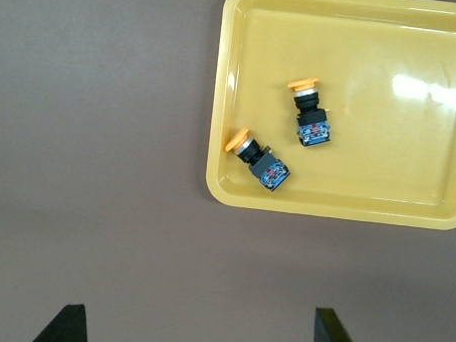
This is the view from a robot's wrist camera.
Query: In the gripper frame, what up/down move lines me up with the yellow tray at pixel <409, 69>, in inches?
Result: 5.9 up
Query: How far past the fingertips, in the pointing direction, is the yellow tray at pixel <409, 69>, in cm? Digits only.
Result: 32.9
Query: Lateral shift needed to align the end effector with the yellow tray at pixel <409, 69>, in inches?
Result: 9.2 right
